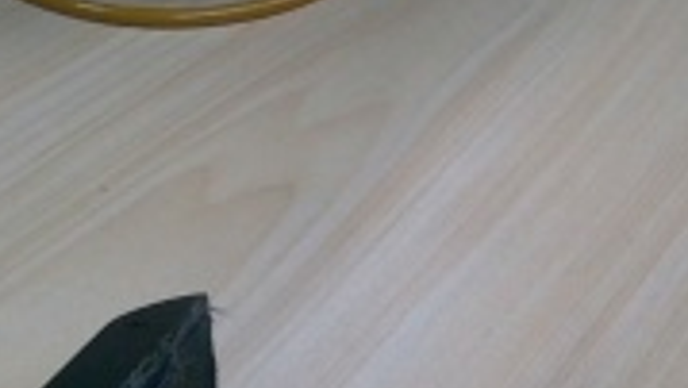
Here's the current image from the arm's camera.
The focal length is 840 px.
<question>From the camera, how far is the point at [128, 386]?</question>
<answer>It's 7.9 cm away.</answer>
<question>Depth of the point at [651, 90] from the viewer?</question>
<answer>It's about 25.8 cm away.</answer>
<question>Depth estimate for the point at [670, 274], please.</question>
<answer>Close to 21.0 cm.</answer>
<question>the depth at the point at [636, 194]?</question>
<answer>Estimated at 22.9 cm.</answer>
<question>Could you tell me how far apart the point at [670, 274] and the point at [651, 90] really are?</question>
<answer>I'd say 7.2 cm.</answer>
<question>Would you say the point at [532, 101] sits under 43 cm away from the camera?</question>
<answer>yes</answer>
